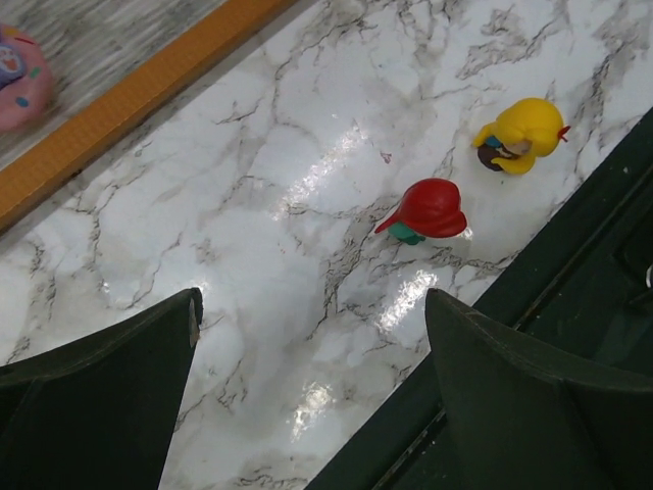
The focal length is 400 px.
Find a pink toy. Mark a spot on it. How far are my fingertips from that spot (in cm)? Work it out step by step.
Where the fingertips would meet: pixel (311, 300), depth ≈ 14.9 cm
Pink toy: pixel (26, 76), depth ≈ 20.0 cm
Forward = object depth - fingertip depth = 20.0 - 14.9 = 5.1 cm
Right of the fingertips ≈ -14.7 cm
Down from the fingertips ≈ -10.7 cm
Distance = sqrt(forward^2 + right^2 + down^2) = sqrt(5.1^2 + (-14.7)^2 + (-10.7)^2) = 18.9 cm
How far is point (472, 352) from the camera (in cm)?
10.2
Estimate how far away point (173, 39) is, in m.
0.253
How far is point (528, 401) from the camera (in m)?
0.073
